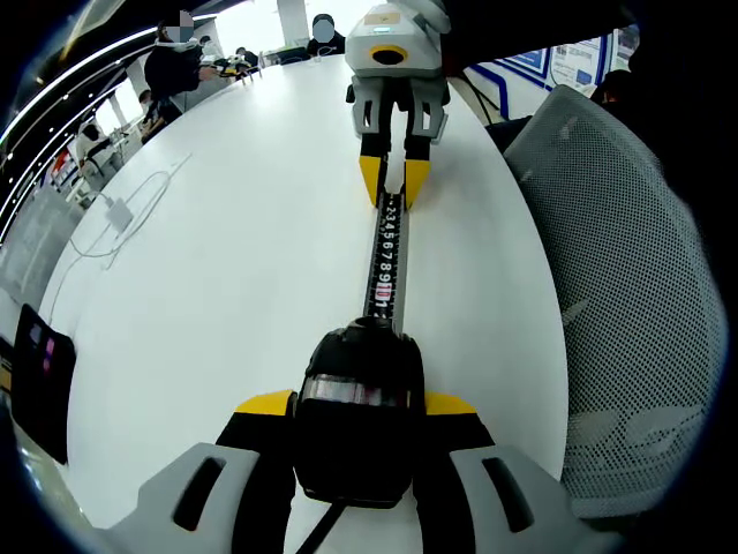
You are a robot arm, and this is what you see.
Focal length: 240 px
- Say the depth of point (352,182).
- 0.266m
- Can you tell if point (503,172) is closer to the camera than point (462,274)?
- No
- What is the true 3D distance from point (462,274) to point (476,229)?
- 0.060m
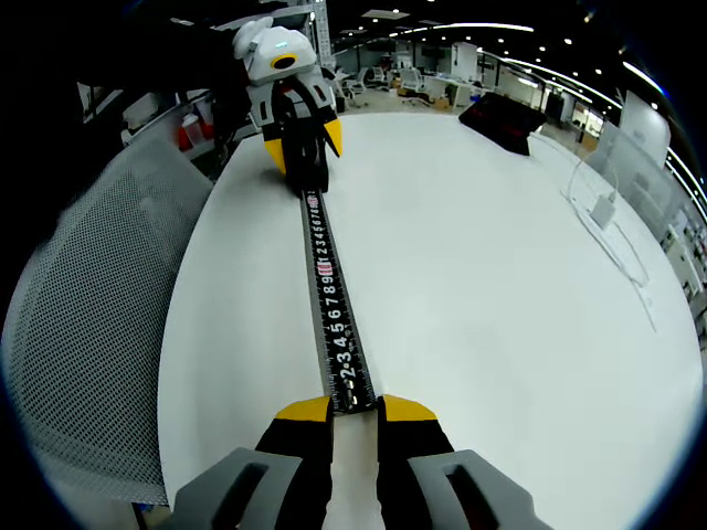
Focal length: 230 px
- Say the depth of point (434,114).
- 0.520m
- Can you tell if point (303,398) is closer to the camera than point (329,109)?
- Yes
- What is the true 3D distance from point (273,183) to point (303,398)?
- 0.275m
